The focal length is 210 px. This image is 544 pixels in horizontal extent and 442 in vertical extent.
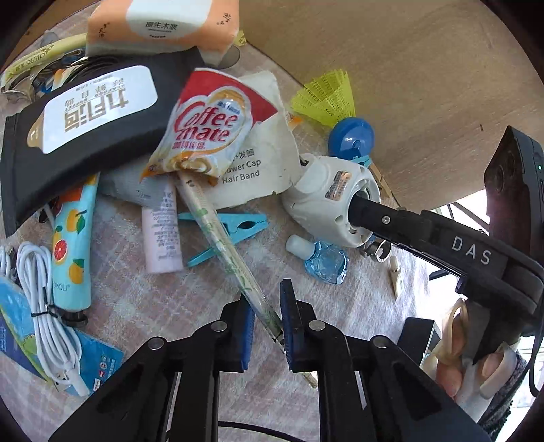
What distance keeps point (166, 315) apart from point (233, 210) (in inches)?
2.95

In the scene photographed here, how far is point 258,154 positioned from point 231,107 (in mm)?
30

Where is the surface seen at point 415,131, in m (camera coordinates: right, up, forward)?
(0.148, 0.099, 0.154)

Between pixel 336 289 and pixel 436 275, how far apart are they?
0.872ft

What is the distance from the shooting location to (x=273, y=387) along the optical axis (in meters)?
0.124

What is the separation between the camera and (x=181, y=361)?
0.062 metres

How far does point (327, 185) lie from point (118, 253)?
0.124 meters

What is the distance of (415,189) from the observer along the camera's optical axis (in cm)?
20.3

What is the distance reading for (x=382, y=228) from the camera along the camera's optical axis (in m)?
0.102

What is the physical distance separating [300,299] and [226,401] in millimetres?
94

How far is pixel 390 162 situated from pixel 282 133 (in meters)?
0.156

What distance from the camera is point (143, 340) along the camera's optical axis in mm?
91

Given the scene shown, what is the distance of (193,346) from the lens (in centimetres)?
6.3

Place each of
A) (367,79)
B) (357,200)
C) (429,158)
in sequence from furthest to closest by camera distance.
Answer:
1. (429,158)
2. (367,79)
3. (357,200)

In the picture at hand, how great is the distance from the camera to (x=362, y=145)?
157mm

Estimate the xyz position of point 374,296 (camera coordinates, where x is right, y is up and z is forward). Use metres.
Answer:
(0.110, -0.069, 0.188)

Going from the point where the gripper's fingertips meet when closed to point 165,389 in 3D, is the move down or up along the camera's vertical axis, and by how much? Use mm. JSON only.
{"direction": "down", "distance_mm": 18}

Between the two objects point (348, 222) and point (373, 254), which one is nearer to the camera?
point (348, 222)

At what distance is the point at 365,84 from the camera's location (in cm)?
14.5

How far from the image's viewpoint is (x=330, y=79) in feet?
0.476

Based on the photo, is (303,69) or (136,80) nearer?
(136,80)

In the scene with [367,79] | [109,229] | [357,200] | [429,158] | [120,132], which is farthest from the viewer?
[429,158]

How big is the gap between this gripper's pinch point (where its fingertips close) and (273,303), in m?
0.015

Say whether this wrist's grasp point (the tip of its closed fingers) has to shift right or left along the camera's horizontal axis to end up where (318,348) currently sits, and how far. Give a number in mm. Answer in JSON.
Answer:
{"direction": "right", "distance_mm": 19}

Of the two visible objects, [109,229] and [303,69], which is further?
[303,69]

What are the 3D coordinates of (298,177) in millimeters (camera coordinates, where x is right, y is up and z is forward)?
(17, 30, 114)

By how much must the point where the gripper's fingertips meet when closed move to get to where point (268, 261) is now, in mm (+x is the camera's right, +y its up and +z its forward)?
(0, 14, 4)
